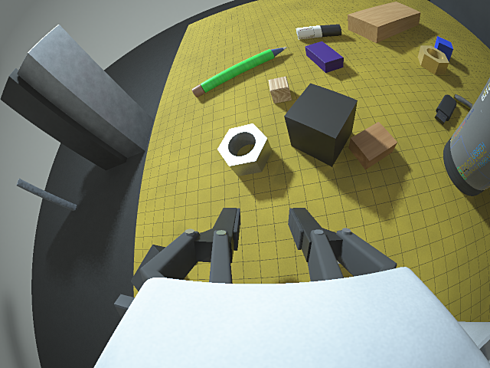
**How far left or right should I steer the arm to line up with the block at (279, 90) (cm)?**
Right by 1.9 centimeters.

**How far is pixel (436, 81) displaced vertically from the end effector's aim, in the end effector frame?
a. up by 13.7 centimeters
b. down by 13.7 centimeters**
a

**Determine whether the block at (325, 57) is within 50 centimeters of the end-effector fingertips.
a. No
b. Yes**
b

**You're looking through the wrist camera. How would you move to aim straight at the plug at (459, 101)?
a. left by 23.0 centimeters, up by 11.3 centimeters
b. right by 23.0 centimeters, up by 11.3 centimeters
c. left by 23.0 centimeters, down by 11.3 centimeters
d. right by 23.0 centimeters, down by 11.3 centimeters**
b

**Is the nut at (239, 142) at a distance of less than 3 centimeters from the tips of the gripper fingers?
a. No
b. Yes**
a

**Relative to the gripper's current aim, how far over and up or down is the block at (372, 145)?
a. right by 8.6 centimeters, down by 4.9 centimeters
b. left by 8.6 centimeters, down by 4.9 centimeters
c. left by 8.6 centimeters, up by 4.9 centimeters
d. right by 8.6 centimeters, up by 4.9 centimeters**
d

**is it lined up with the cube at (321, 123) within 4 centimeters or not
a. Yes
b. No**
b

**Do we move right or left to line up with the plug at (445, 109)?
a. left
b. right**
b

